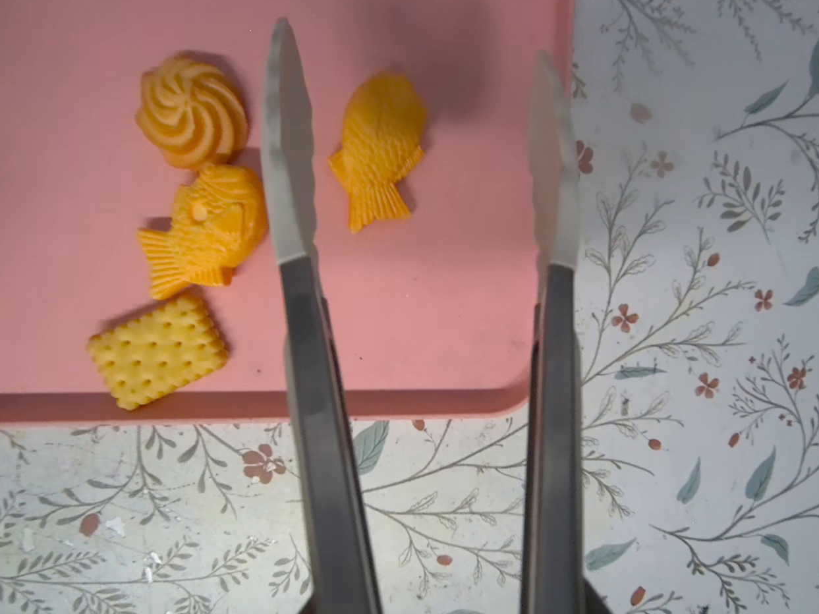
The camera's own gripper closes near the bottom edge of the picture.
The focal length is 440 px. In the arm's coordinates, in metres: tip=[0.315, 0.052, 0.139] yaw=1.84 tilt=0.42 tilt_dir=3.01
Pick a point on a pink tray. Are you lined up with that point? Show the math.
Pink tray: at (52, 28)
Going straight down, the gripper lands at: (418, 435)
Offset right in the image ~ -0.146 m
Offset up in the image ~ 0.160 m
Image right, in the arm's axes = (cos(yaw), sin(yaw)) = (cos(1.84), sin(1.84)) = (-0.266, 0.964)
Image up, in the arm's axes = (-sin(yaw), cos(yaw)) = (-0.964, -0.266)
Move = offset right * image right + offset up * image up = -0.146 * (-0.266, 0.964) + 0.160 * (-0.964, -0.266) = (-0.115, -0.183) m
Target = tip + move = (0.315, 0.052) + (-0.115, -0.183) = (0.200, -0.131) m
Length of the move = sqrt((-0.115)**2 + (-0.183)**2) = 0.216 m
Lined up (within 0.02 m)? 0.216 >= 0.02, so no
